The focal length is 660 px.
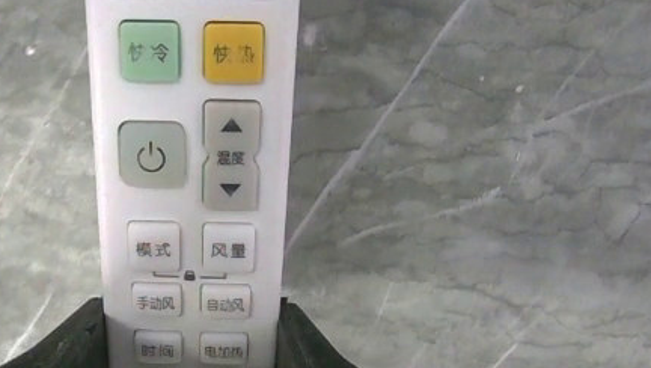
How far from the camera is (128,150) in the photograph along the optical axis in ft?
0.369

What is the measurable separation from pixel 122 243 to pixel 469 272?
11.3 centimetres

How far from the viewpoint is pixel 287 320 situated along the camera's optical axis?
127 mm

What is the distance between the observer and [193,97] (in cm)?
11.1

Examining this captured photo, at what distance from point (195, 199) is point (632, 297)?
0.145 m

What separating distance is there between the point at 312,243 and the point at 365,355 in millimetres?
41

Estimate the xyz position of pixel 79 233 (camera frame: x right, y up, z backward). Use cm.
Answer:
(-7.3, -1.4, -18.5)

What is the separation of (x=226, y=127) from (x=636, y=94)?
12.2cm

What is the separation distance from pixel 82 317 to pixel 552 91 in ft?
0.435

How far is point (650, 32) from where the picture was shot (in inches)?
7.17

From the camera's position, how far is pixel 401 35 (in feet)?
0.579

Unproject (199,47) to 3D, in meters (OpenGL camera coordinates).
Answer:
(-0.021, 0.023, -0.109)

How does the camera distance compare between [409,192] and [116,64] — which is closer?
[116,64]

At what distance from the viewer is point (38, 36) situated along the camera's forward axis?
0.549ft

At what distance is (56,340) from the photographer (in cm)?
10.8

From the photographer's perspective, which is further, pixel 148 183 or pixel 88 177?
pixel 88 177

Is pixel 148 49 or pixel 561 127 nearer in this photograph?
pixel 148 49

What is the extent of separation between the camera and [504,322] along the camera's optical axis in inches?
8.03

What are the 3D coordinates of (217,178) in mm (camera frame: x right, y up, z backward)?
(-20, 1, -117)

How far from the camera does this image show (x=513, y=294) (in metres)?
0.201

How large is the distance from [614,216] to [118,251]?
141 mm
